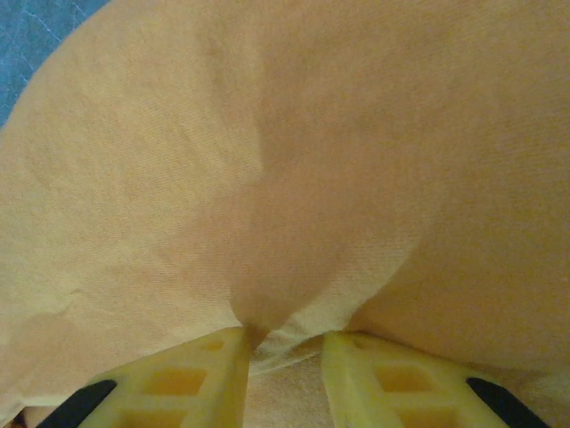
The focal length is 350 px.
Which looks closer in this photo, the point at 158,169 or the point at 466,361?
the point at 466,361

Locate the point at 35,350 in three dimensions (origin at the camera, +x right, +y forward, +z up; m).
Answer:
(-0.112, 0.153, -0.062)

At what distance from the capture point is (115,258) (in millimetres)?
121

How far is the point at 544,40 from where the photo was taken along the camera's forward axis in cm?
6.1

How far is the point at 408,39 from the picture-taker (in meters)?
0.072

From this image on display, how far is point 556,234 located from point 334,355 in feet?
0.180

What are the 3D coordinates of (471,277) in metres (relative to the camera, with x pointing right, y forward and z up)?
(0.040, 0.075, -0.014)

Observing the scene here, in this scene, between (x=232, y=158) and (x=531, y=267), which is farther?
(x=232, y=158)

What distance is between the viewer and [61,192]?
122 millimetres

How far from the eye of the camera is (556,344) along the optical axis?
6.8 cm

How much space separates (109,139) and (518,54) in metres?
0.112

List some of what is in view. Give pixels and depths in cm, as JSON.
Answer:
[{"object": "orange cloth", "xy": [267, 178], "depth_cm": 9.3}]

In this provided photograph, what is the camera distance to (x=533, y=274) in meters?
0.070

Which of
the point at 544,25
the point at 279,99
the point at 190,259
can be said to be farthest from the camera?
the point at 190,259

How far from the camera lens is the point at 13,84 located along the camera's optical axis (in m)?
0.138

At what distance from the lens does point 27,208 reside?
12.9cm

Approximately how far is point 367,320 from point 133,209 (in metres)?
0.080

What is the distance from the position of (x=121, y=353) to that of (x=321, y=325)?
85 millimetres
